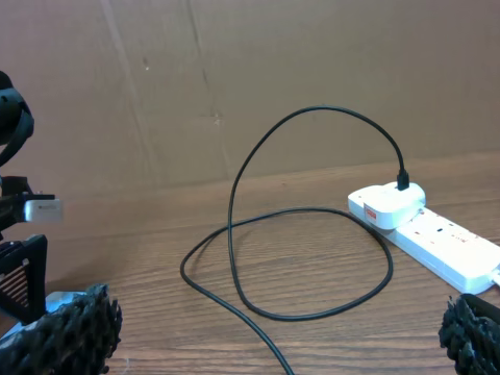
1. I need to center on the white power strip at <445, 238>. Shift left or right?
right
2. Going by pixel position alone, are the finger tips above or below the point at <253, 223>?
below
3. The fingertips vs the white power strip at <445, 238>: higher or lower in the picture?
lower
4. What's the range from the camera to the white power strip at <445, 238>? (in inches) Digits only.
14.1
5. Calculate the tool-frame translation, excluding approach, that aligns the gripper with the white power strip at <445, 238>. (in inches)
6.4 right / 5.0 down
